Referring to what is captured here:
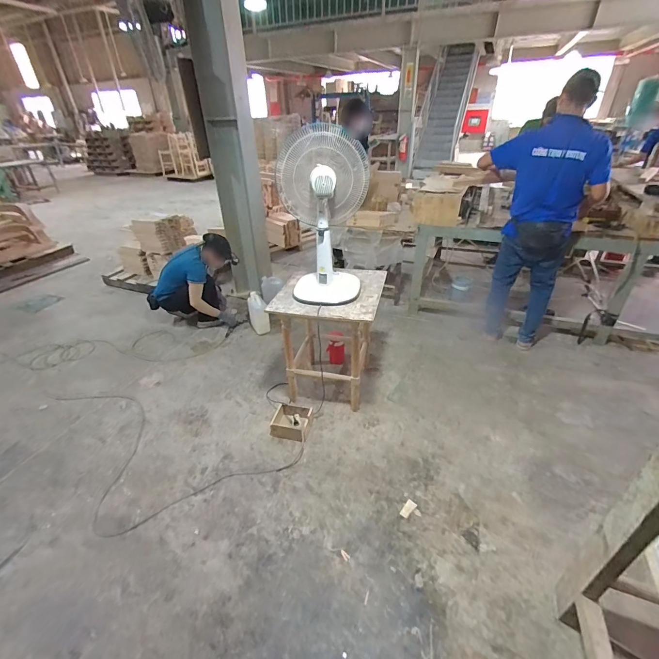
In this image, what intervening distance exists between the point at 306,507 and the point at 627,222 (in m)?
2.576

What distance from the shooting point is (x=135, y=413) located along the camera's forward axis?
2079 mm

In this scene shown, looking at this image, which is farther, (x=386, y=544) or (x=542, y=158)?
(x=542, y=158)

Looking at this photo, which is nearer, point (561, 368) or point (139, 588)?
point (139, 588)

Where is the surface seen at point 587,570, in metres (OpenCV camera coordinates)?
(0.769, 0.719, 1.030)

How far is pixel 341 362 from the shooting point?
92.70 inches

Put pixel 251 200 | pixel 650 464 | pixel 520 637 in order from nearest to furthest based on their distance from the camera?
pixel 650 464, pixel 520 637, pixel 251 200

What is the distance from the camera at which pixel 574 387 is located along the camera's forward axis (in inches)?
81.60

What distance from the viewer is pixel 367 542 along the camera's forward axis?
4.578 feet

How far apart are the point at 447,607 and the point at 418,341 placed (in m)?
1.564

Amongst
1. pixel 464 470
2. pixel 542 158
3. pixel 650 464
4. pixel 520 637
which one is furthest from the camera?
pixel 542 158

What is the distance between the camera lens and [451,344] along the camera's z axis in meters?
2.462

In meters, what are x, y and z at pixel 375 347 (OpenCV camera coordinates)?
(0.325, 0.128, 2.426)

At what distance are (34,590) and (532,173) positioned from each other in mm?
3066

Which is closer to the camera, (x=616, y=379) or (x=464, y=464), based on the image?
(x=464, y=464)

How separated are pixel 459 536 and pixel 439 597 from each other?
24.2cm

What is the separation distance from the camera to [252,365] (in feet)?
7.982

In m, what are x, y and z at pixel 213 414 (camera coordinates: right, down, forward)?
(-0.689, 0.507, 2.059)

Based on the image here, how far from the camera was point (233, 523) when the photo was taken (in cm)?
149.7

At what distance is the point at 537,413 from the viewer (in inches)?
75.99

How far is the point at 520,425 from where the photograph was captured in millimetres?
1864

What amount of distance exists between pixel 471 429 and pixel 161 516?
1568 millimetres

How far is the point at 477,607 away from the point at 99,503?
165.1 centimetres
